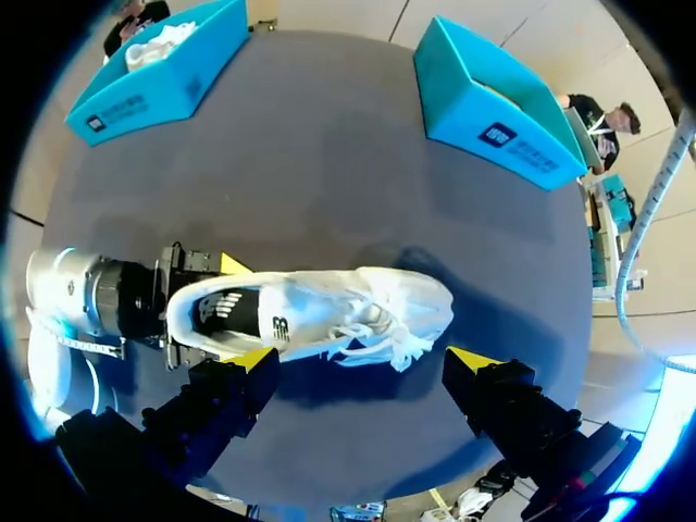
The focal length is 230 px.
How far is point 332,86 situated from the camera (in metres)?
0.304

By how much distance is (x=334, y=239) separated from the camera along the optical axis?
27.9 cm

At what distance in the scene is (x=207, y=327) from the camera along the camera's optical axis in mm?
192

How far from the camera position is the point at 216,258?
0.666 feet

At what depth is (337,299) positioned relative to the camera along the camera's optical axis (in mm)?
184

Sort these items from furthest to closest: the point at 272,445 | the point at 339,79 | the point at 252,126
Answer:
the point at 339,79 > the point at 252,126 > the point at 272,445

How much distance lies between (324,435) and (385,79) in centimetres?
60.6

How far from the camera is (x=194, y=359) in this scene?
17.3cm

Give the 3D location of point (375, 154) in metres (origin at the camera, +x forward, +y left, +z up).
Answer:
(0.305, -0.019, 0.165)

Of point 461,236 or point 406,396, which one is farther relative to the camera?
point 461,236

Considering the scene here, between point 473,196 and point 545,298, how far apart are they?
0.275m

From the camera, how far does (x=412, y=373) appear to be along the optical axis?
0.285 m

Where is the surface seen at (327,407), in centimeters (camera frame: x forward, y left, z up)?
(25.3, 4.5, -18.0)

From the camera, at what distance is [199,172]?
24.2 cm

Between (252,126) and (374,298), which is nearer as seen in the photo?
(374,298)

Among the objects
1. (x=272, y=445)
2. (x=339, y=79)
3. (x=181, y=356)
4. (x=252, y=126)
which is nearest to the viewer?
(x=181, y=356)

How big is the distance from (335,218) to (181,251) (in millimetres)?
190

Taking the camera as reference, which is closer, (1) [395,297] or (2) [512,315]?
(1) [395,297]

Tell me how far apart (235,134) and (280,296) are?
0.884 feet

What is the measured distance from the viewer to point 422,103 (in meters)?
0.340

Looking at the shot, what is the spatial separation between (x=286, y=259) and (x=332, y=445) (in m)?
0.262

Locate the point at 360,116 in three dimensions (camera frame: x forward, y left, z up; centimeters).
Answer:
(30.8, 0.4, 24.0)

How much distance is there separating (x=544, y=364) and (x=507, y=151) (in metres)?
0.455
